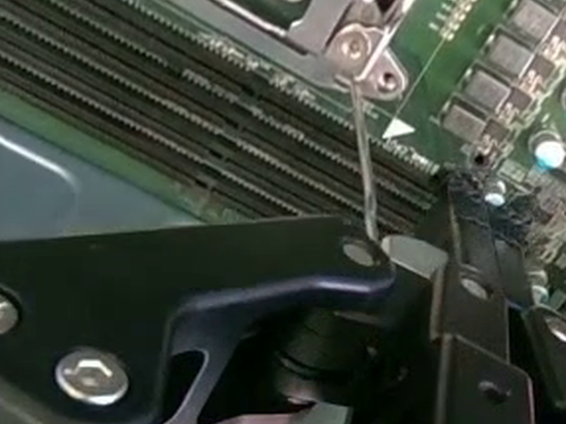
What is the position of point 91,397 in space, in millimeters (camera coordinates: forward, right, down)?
(72, -17, 17)

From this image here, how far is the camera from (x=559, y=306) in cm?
22.4

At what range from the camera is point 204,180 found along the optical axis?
224 millimetres

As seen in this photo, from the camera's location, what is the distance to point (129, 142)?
223 mm

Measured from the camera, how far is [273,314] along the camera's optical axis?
102 millimetres

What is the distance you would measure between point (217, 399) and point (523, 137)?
0.427ft

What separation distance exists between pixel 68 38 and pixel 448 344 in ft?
0.493

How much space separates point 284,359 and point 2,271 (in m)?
0.039

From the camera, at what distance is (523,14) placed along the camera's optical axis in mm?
183

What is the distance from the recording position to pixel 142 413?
73 mm

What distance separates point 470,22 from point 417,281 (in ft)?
0.312

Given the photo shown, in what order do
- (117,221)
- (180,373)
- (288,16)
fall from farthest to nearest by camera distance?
(117,221), (288,16), (180,373)

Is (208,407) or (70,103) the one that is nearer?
(208,407)

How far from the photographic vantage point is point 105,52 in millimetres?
212

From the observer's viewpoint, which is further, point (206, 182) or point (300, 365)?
point (206, 182)

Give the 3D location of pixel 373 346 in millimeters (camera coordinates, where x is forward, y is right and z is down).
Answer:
(109, 13, 19)

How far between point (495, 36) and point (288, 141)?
6.1 cm

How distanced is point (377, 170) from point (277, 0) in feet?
0.168

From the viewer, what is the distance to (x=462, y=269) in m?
0.119

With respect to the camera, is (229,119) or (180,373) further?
(229,119)

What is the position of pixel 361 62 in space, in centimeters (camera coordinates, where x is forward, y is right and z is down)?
(19.7, 2.0, -3.7)

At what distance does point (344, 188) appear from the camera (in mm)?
218

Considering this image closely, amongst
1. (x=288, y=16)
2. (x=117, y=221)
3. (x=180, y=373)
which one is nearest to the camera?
(x=180, y=373)
